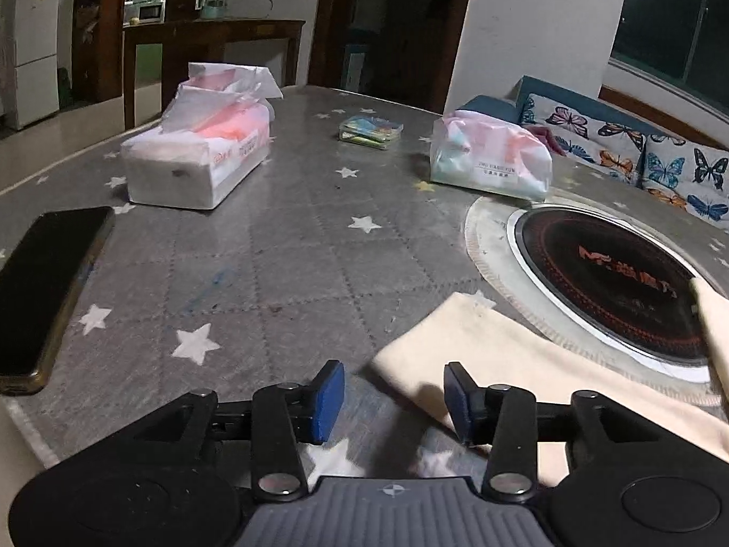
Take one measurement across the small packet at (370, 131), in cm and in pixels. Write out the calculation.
Real size ≈ 7.4 cm
Edges: (339, 124), (399, 138)
Size in pixels = √((399 − 339)² + (138 − 124)²) = 62 px
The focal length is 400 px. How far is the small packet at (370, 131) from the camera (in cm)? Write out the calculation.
Depth = focal length × real size / size in pixels = 400 × 7.4 / 62 = 47.7 cm
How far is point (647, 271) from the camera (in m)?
0.34
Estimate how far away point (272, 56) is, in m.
2.13
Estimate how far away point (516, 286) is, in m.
0.27
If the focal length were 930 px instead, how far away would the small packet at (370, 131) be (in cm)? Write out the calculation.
Depth = focal length × real size / size in pixels = 930 × 7.4 / 62 = 111.0 cm
